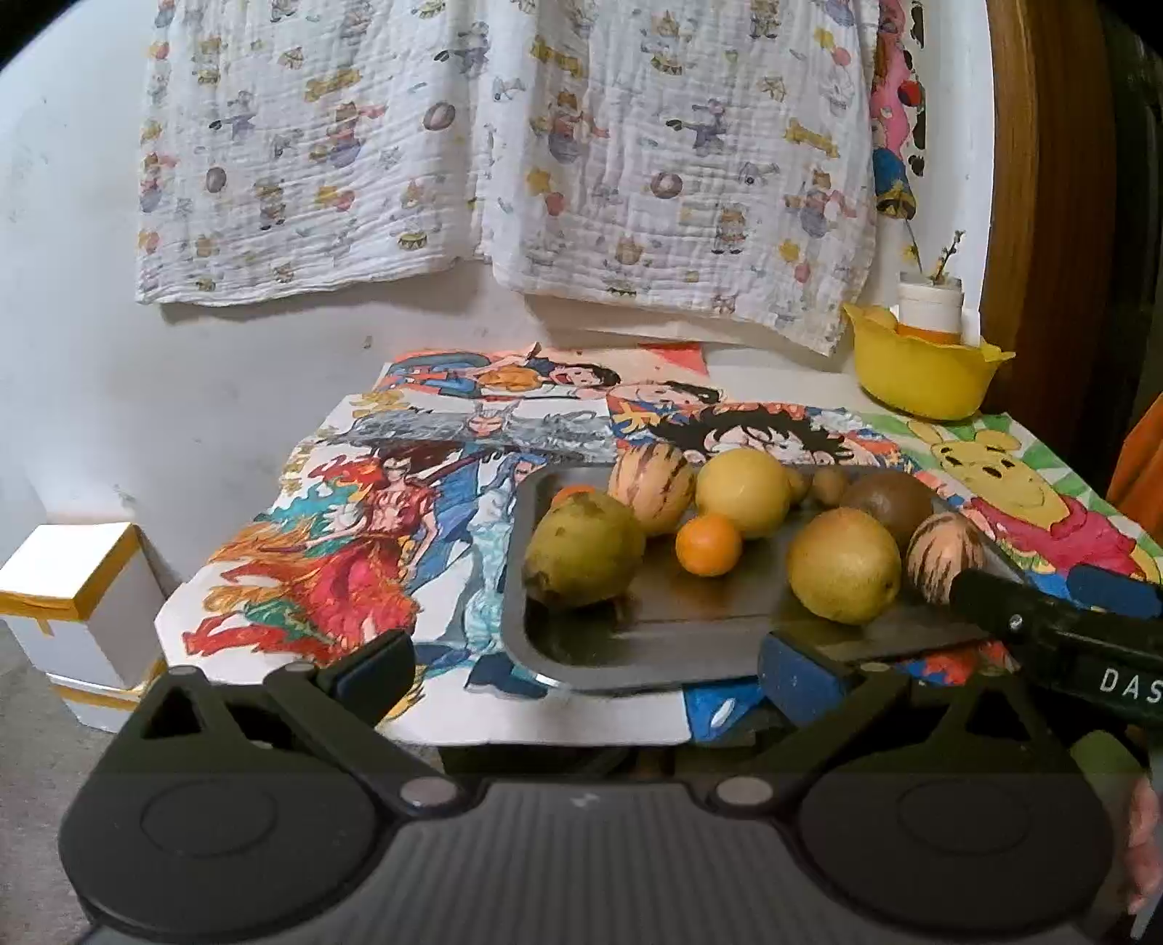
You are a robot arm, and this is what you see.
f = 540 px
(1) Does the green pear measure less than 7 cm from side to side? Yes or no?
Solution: yes
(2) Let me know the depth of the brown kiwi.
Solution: 28.4 cm
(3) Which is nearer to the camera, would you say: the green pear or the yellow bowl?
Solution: the green pear
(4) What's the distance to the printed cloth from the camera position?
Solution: 45.9 cm
